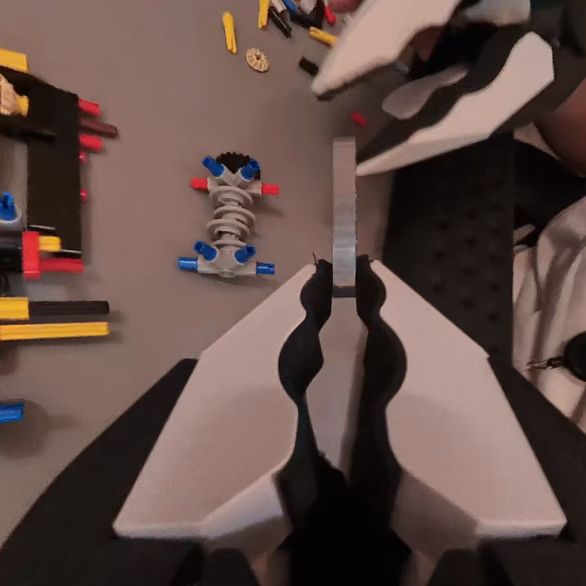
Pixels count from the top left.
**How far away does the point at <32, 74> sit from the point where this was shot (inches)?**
~7.8 inches

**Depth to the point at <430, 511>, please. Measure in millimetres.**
~63 millimetres

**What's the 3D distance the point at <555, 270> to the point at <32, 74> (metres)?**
~0.334 metres

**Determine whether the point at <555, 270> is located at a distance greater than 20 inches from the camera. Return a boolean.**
false

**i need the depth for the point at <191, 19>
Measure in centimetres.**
~24.7 centimetres

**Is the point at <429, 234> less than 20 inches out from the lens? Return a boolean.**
true

